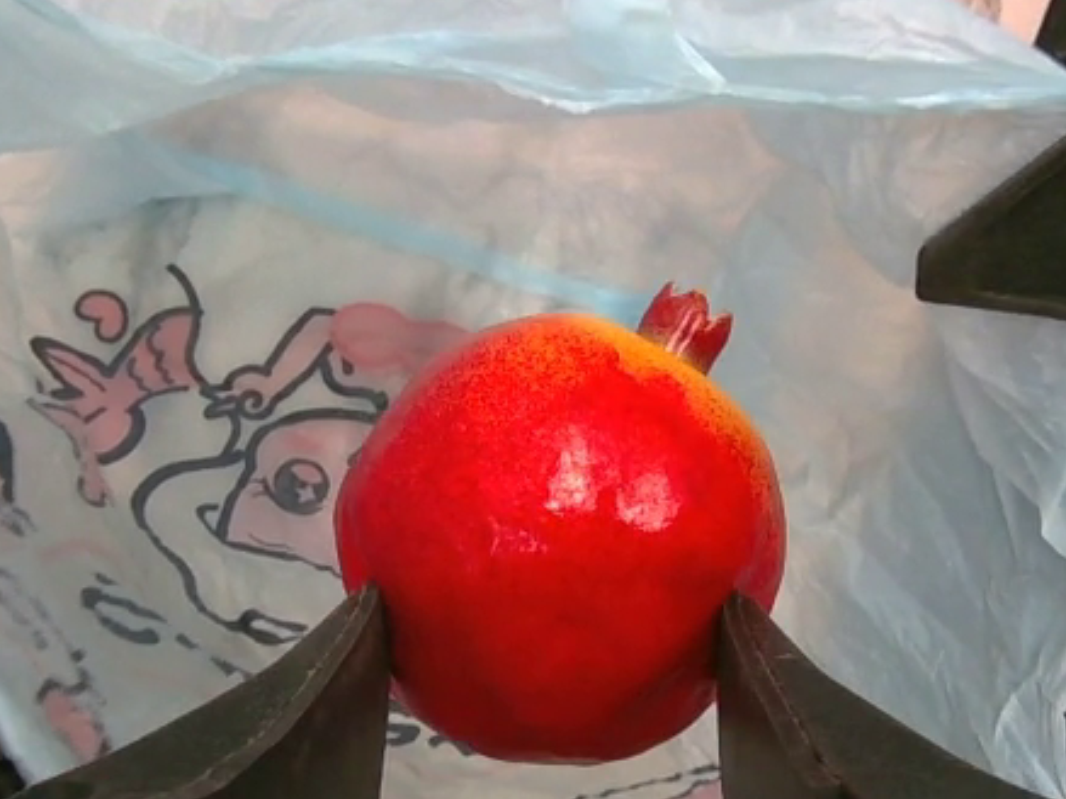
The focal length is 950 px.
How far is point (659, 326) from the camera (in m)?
0.167
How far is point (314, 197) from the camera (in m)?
0.402
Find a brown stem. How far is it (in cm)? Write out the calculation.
Location: (678, 319)
Endpoints: (651, 301), (724, 345)
Span in the image = √((724 − 651)² + (345 − 301)²) = 85 px
Physical span ≈ 1.5 cm
Distance = focal length × physical span / span in the image = 950 × 1.5 / 85 = 16.8 cm
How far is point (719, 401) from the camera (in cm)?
14.7
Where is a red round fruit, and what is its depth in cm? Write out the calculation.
Location: (559, 501)
Endpoints: (500, 328), (629, 753)
Span in the image = √((629 − 500)² + (753 − 328)²) = 444 px
Physical span ≈ 6.6 cm
Distance = focal length × physical span / span in the image = 950 × 6.6 / 444 = 14.1 cm
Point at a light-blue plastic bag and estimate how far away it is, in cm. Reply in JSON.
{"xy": [176, 171], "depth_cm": 39.5}
